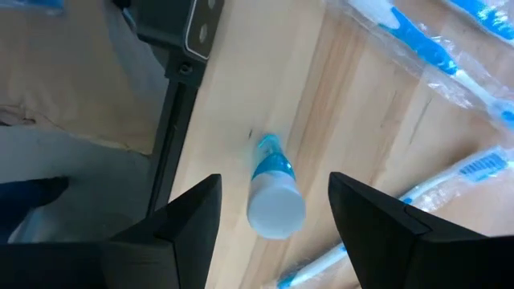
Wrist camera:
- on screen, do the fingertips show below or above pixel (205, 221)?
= above
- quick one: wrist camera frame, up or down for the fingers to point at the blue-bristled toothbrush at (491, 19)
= up
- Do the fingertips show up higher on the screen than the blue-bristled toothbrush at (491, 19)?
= nope
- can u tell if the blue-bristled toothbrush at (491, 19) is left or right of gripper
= right
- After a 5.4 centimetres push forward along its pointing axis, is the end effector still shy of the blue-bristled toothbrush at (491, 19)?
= yep
